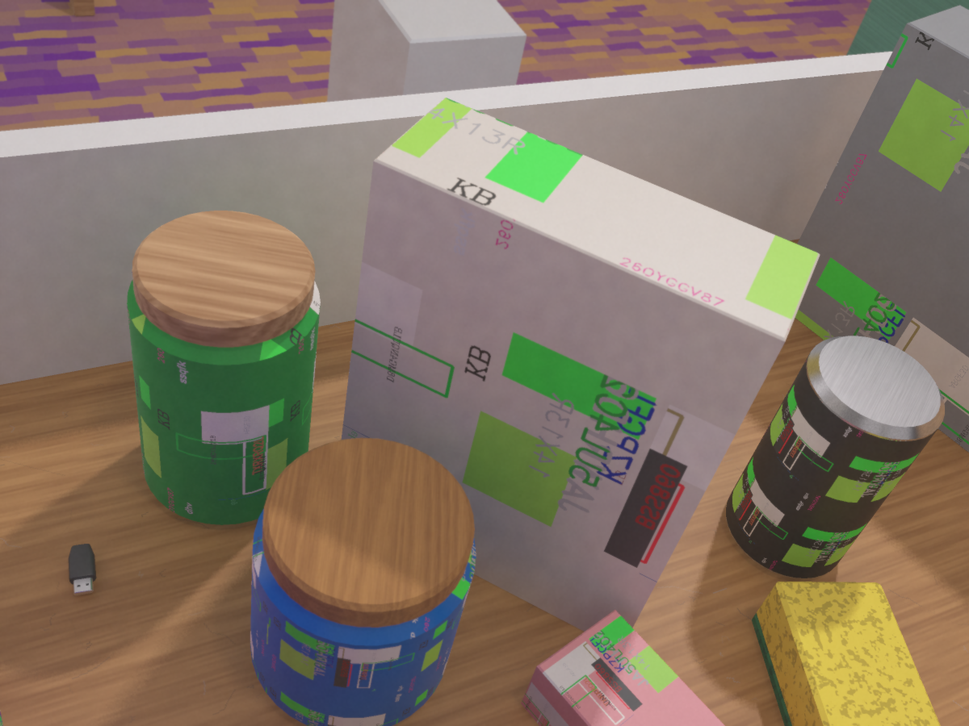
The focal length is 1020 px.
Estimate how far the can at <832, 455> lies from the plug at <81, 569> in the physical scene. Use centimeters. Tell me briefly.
Looks like 34.8 centimetres.

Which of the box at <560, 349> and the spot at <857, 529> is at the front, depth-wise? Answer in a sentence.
That's the box at <560, 349>.

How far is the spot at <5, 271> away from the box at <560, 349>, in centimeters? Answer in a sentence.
It comes to 28.0 centimetres.

